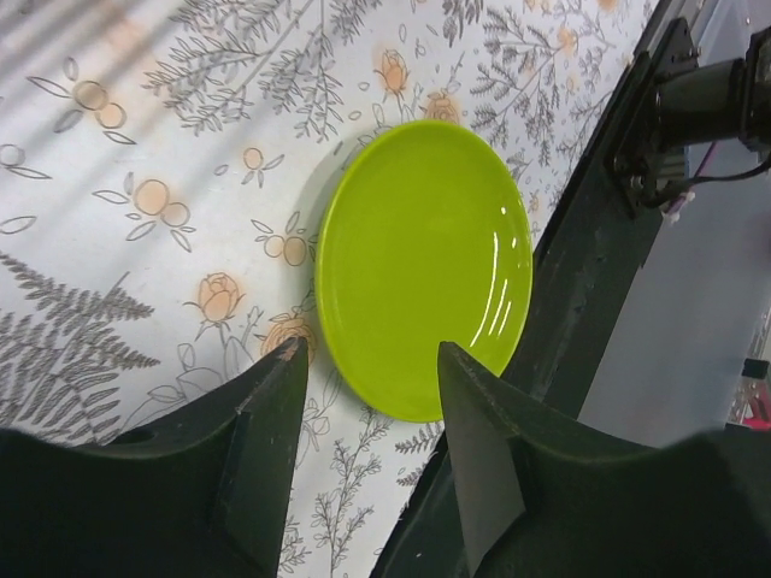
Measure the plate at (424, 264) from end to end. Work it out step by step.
Actual span ≈ 14.9 cm
Endpoints: (424, 121), (424, 420)
Span in the image = 420 - 121 = 299 px
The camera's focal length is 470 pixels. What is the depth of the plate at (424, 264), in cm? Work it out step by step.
Distance from the camera = focal length × actual span / span in the image = 470 × 14.9 / 299 = 23.4 cm
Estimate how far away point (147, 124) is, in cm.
16.6
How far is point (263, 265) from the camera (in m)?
0.197
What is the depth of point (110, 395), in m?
0.165
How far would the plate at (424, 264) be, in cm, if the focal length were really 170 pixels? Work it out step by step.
Distance from the camera = focal length × actual span / span in the image = 170 × 14.9 / 299 = 8.5 cm
